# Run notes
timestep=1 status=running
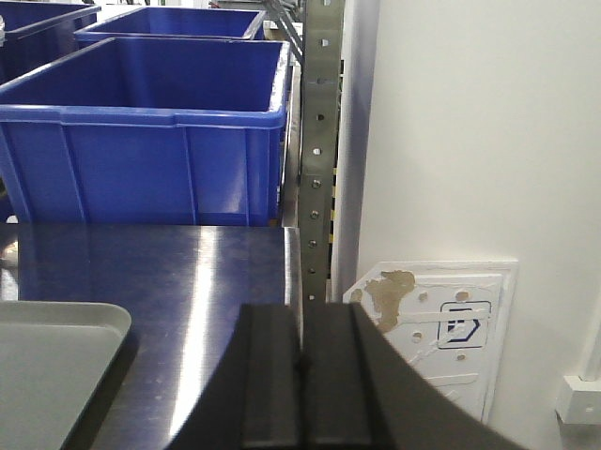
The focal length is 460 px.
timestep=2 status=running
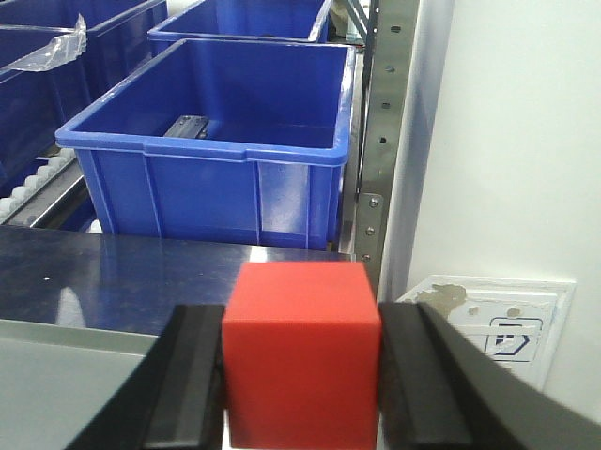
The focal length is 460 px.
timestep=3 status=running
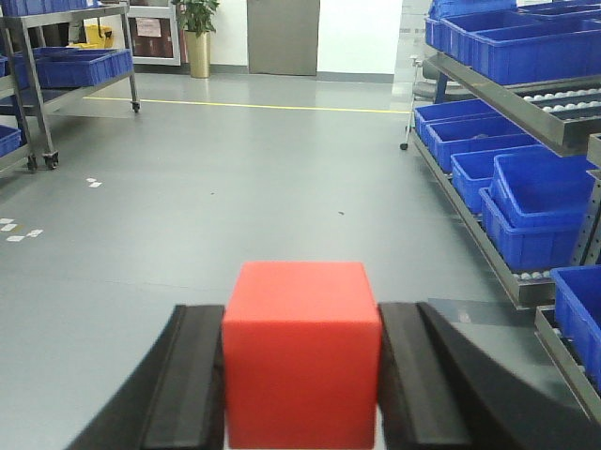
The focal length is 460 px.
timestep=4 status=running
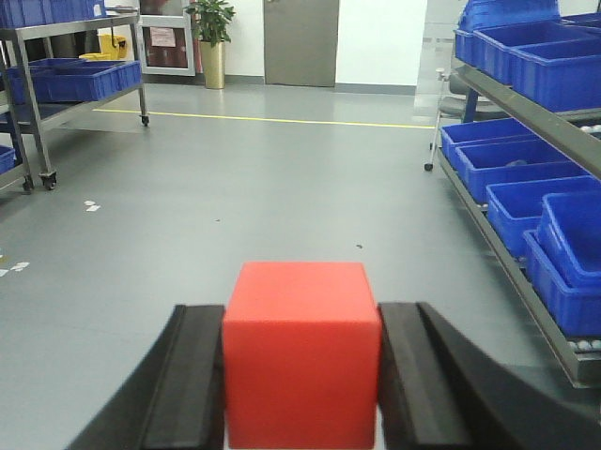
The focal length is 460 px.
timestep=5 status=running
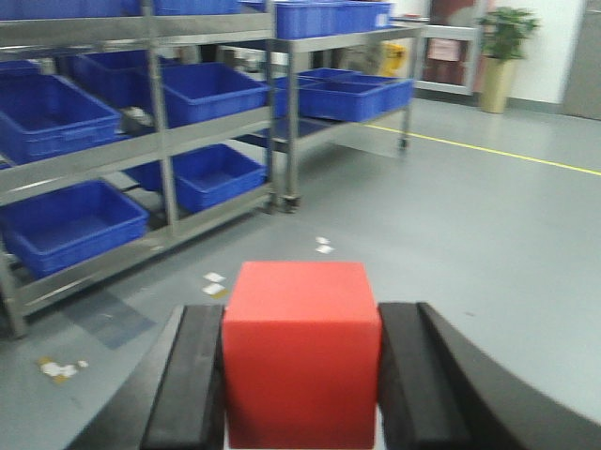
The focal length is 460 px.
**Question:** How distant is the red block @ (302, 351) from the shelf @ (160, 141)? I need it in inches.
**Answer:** 68.5

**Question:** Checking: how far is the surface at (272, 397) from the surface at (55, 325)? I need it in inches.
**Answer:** 69.6

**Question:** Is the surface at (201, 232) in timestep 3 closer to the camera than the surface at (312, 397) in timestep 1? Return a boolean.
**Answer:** False

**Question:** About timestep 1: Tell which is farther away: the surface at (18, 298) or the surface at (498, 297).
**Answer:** surface at (498, 297)

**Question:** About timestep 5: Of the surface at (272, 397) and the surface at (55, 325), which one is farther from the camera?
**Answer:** surface at (55, 325)

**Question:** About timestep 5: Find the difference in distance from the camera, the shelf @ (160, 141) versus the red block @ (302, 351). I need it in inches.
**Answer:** 64.5

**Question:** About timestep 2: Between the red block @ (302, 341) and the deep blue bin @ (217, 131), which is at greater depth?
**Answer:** deep blue bin

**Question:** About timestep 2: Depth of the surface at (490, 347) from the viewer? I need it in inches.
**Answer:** 34.4

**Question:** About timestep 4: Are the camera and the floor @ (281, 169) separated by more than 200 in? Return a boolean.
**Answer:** False

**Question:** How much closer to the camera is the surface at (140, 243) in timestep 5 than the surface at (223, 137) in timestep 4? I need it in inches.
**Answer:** 72.0

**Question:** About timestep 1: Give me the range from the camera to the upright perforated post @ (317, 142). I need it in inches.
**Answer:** 26.3

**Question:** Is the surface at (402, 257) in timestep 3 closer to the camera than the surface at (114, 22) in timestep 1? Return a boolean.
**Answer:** False

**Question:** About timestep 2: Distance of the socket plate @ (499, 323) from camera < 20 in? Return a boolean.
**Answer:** False

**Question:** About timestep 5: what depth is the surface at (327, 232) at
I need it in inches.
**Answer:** 92.3

